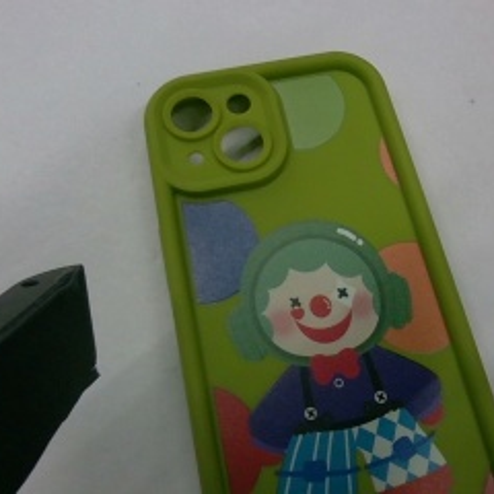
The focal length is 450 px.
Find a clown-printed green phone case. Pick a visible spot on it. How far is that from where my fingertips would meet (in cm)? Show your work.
Where the fingertips would meet: at (314, 272), depth ≈ 11.2 cm
Clown-printed green phone case: at (342, 402), depth ≈ 11.1 cm
Forward = object depth - fingertip depth = 11.1 - 11.2 = -0.1 cm
Right of the fingertips ≈ 0.7 cm
Down from the fingertips ≈ 3.2 cm
Total distance = √(forward² + right² + down²) = √((-0.1)² + 0.7² + 3.2²) = 3.3 cm
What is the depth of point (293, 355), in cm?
11.5
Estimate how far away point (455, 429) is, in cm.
11.1
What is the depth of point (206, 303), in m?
0.12
